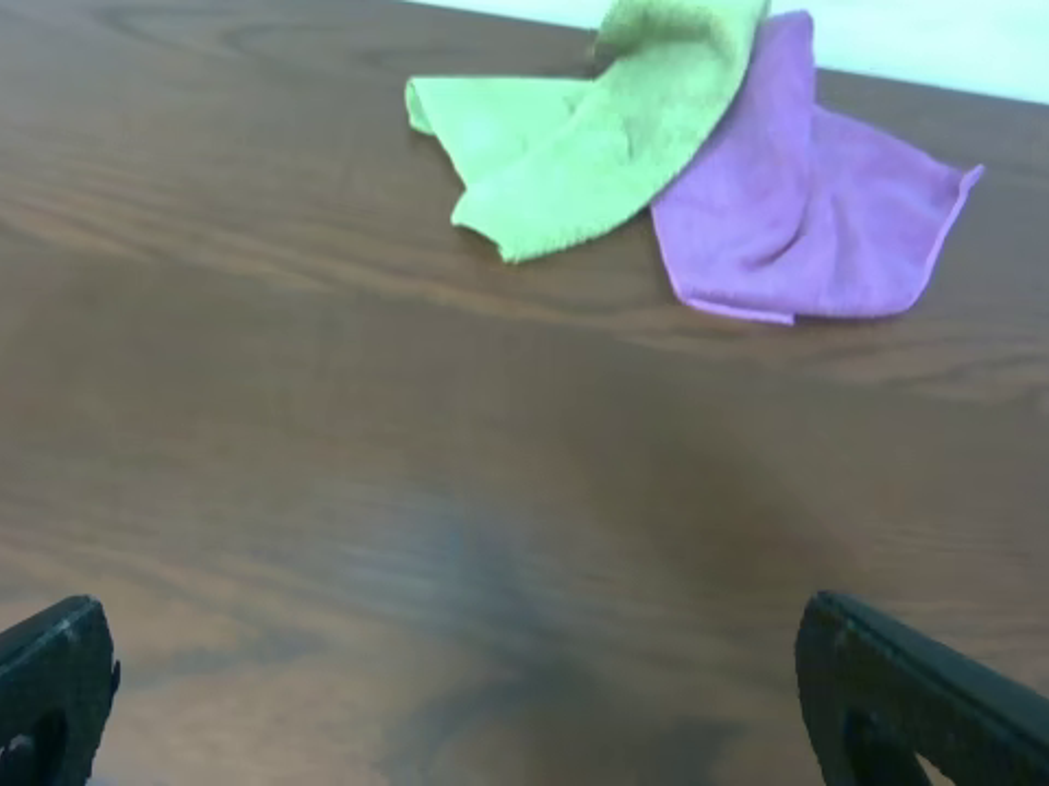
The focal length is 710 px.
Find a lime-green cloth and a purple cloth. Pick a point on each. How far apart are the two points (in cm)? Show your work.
Lime-green cloth: pixel (569, 149), depth ~ 43.8 cm
Purple cloth: pixel (807, 210), depth ~ 41.4 cm
Offset across the image ~ 14.3 cm
Depth offset = 43.8 - 41.4 = 2.4 cm
Distance = sqrt(offset across the image**2 + depth offset**2) = sqrt(14.3**2 + 2.4**2) = 14.5 cm
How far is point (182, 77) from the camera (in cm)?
48.4
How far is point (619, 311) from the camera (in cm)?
38.4
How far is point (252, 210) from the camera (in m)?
0.406
